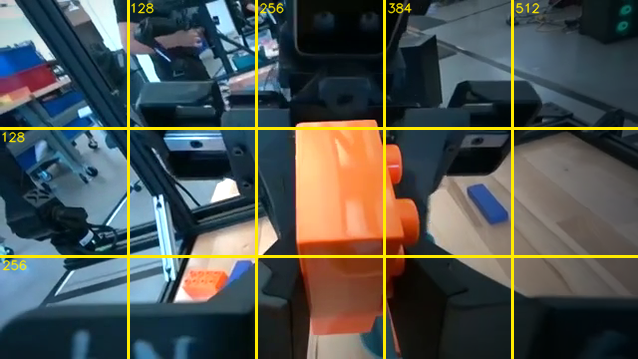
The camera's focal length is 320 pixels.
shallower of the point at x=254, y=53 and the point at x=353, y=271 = point at x=353, y=271
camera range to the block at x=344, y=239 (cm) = 6.9
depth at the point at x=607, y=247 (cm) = 36.5
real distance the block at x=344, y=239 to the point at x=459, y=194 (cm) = 49.0
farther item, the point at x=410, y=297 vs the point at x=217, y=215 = point at x=217, y=215
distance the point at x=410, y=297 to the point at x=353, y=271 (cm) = 1.5
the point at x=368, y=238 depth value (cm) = 6.9
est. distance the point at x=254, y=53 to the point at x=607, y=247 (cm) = 175.6
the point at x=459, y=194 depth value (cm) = 50.7
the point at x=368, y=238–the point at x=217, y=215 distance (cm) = 60.5
